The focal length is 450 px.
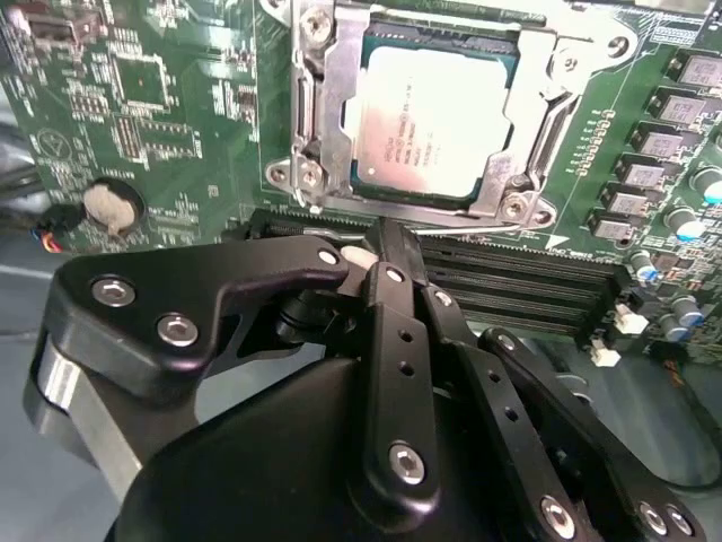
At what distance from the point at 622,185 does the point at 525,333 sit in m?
0.077

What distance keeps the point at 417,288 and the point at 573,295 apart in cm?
8.3

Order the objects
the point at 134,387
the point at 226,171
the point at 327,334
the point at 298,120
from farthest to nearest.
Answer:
the point at 226,171 → the point at 298,120 → the point at 327,334 → the point at 134,387

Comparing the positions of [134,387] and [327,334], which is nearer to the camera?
[134,387]

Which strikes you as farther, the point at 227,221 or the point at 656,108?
the point at 227,221

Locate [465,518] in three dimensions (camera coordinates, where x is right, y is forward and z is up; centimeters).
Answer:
(1.6, 6.7, -3.8)

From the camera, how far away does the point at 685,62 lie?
0.118m

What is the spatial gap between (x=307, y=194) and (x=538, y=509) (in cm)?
12.3

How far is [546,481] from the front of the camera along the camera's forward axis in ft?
0.235

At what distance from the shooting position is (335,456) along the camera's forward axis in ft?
0.219

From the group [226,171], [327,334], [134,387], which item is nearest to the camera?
[134,387]

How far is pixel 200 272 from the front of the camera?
0.084 meters

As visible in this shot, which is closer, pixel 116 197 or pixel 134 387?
pixel 134 387

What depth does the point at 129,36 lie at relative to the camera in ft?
0.447

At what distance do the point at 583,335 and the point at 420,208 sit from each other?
8.9cm

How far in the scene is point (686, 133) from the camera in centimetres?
13.3

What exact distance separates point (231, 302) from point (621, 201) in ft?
0.417

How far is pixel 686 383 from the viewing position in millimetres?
182

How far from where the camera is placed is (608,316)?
0.546 feet

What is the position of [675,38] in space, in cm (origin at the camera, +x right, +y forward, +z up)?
(8.5, 11.9, 6.2)

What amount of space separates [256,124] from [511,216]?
0.092 meters

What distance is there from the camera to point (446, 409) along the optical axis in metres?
0.089

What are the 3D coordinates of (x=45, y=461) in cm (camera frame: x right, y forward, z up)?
(-10.1, 14.2, -6.2)
